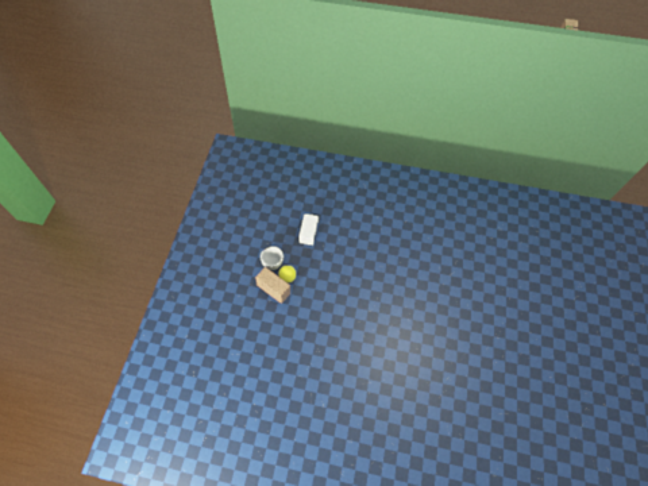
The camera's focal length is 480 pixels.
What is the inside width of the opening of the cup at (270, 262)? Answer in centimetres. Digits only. 5
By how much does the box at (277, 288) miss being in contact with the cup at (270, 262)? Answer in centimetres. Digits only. 1
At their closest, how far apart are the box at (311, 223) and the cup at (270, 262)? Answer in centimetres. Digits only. 6
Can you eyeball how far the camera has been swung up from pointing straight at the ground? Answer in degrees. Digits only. 29
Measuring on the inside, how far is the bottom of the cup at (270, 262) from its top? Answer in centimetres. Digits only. 3
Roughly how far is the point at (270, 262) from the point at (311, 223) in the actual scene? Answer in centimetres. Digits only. 14
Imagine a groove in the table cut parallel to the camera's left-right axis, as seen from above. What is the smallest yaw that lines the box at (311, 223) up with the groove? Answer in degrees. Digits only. 80
